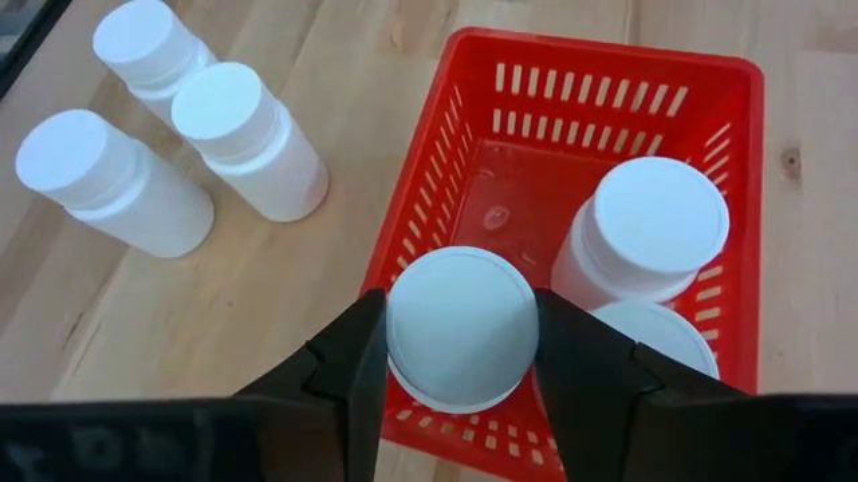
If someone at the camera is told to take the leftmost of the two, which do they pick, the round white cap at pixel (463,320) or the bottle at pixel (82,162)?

the bottle

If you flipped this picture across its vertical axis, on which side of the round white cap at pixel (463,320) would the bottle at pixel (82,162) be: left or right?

right

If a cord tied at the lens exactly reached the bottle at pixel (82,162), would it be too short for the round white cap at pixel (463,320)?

no

